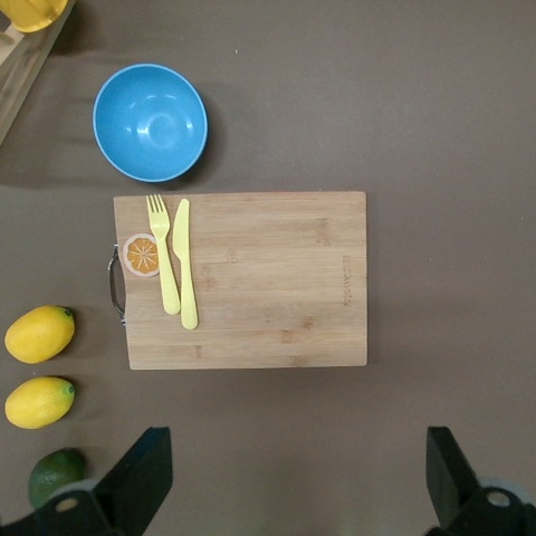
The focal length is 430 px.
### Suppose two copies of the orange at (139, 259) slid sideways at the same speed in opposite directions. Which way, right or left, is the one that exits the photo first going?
left

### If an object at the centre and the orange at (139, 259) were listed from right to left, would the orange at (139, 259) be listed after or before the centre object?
after

